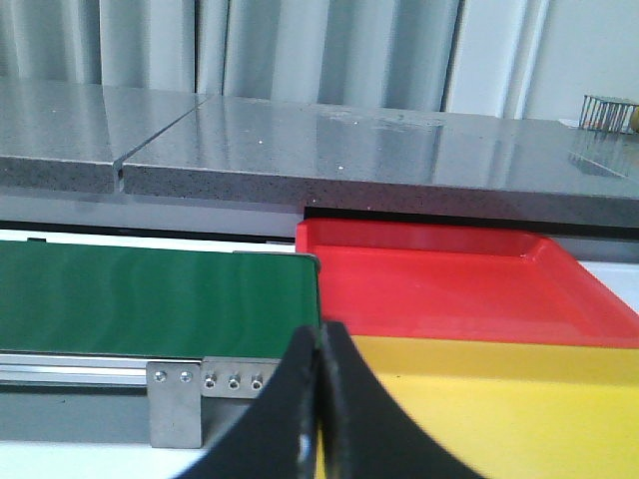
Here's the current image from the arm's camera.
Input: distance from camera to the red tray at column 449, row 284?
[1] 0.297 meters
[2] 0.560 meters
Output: 2
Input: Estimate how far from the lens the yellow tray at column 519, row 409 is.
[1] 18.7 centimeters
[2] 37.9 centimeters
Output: 2
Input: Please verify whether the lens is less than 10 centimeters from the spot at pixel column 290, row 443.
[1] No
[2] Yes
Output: 2
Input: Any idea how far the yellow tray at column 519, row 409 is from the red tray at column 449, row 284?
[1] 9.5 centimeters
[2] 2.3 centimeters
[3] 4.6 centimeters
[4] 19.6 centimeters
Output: 4
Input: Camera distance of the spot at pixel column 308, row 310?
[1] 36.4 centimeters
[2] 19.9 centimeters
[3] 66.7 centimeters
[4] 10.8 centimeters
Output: 1
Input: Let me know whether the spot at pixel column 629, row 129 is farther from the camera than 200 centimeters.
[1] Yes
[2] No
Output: 2
